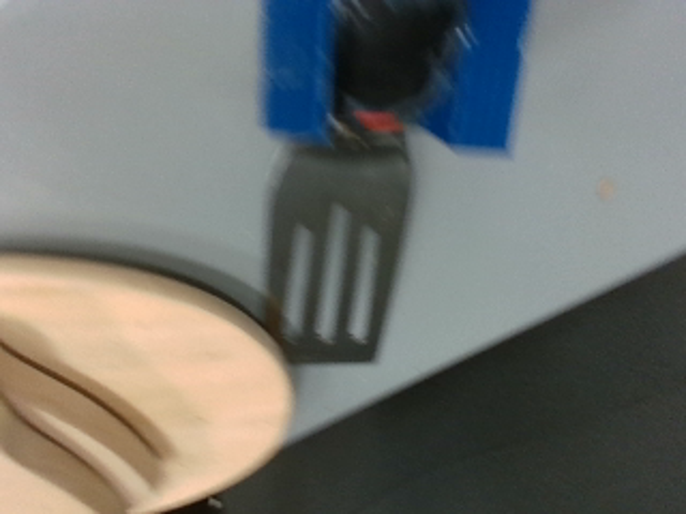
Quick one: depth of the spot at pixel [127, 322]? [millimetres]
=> ~191 millimetres
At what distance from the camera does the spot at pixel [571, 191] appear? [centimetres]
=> ~20.3 centimetres
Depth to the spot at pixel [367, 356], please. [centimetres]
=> ~23.8 centimetres
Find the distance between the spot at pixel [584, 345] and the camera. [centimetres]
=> ~40.4 centimetres
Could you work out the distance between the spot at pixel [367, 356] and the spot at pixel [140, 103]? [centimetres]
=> ~11.9 centimetres
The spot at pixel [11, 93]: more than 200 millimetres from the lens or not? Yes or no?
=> no
